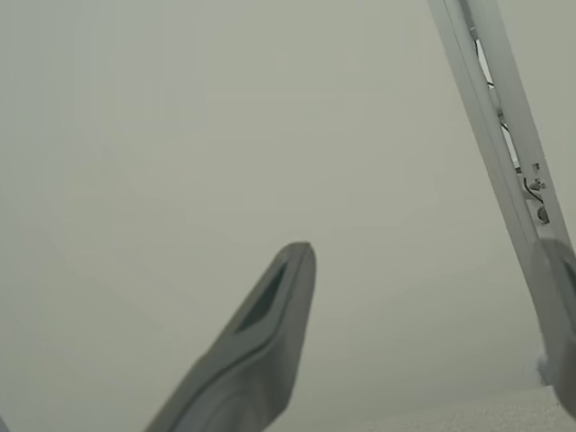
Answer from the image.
Q1. Estimate how far from the lens pixel x=126, y=268 is.
A1. Around 85 cm.

Q2. Can you tell how much farther the camera is from pixel x=4, y=385 than from pixel x=18, y=162?
A2. Around 18 cm.

Q3. Please tell me whether pixel x=541, y=178 or pixel x=354, y=244 is farther from the camera.
A3. Pixel x=354, y=244.

Q4. Determine whether pixel x=263, y=186 is positioned farther from the camera than pixel x=378, y=92. Answer yes or no.
A4. Yes.

Q5. Kindly provide the distance between pixel x=354, y=244 and pixel x=18, y=162.
A5. Around 49 cm.

